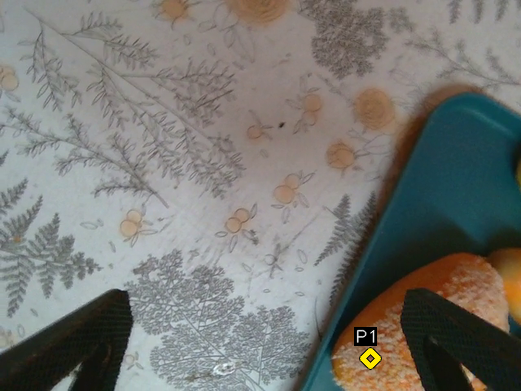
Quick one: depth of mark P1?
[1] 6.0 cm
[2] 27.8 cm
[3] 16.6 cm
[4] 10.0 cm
[3] 16.6 cm
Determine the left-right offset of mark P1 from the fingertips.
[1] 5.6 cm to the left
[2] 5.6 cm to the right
[2] 5.6 cm to the right
